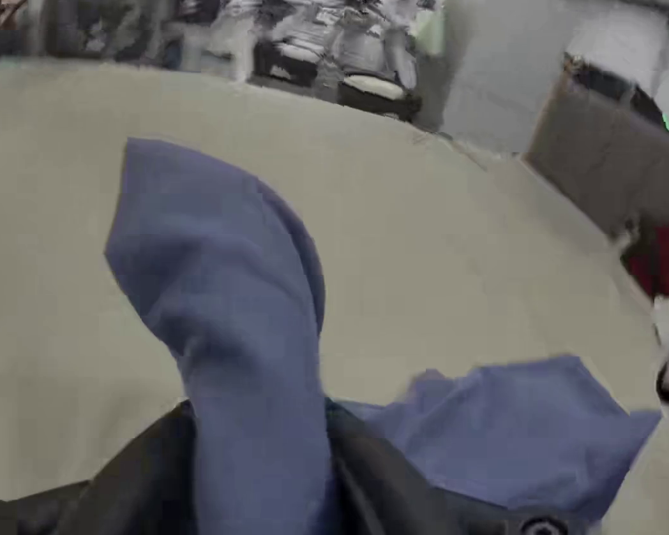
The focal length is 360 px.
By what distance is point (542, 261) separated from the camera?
22.52 inches

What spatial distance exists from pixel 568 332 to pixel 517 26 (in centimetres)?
320.9

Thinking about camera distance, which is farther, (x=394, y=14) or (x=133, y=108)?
(x=394, y=14)

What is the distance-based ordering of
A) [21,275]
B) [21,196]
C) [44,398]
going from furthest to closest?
[21,196] > [21,275] > [44,398]

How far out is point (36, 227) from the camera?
0.883ft

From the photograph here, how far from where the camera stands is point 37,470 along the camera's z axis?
137 mm

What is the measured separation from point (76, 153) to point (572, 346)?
0.702 metres

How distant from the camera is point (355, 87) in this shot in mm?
2659

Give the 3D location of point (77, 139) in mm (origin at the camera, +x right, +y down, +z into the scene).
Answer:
(-369, -185, 414)

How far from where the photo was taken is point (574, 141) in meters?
0.981

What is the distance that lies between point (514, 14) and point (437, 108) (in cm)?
114.6

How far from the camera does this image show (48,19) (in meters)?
0.681

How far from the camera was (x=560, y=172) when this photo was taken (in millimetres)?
1040

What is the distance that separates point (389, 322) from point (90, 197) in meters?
0.342

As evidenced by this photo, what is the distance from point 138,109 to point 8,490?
2.060ft

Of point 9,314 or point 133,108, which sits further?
point 133,108

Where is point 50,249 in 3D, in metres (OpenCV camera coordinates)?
(-0.253, -0.011, 0.258)

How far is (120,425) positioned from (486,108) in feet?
11.478

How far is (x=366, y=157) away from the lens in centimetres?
67.5

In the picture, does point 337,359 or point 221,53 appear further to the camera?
point 221,53

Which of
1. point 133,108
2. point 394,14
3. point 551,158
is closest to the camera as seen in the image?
point 133,108

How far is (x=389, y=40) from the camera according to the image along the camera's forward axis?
8.406 ft

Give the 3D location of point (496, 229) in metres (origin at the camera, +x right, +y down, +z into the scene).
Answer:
(0.290, -0.061, 0.610)
